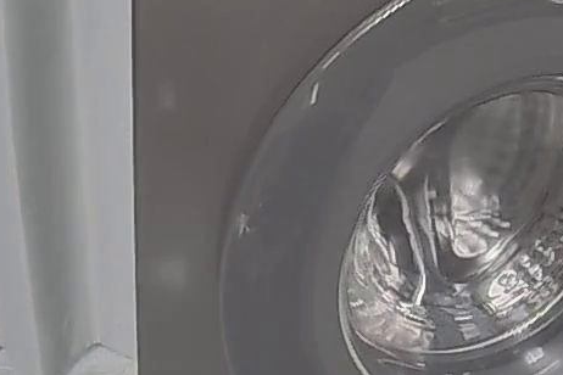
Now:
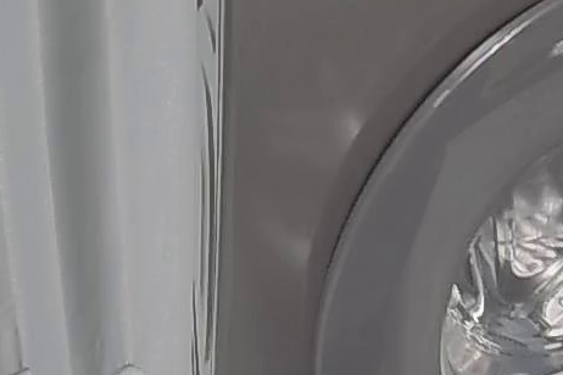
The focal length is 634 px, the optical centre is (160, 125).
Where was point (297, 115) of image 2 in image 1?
[197, 92]
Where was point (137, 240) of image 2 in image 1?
[100, 223]
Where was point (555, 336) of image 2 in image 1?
[478, 309]
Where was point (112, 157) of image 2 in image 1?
[76, 144]
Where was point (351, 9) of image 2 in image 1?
out of view
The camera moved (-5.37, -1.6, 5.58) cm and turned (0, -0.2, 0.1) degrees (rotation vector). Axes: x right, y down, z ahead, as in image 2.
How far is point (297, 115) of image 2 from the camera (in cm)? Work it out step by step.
Same point in image 1: (197, 92)
Lens distortion: small
Corrected for the turn = (197, 92) rotated by (0, 0.2, -0.1) degrees = (199, 92)
Shift in x = 199 - 297 = -98 px
Pixels from centre = 199 - 160 = 39 px
Depth = (focal length × move right - pixels from centre × move ahead) / shift = (634 × (-5.37) - 39 × 5.58) / (-98) = (-3404.58 - 217.62) / (-98) = -3622.2 / (-98) = 37.0 cm
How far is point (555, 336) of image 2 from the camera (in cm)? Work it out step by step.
Same point in image 1: (478, 309)
Lens distortion: too large to triangulate
Estimated depth ≈ 53.3 cm
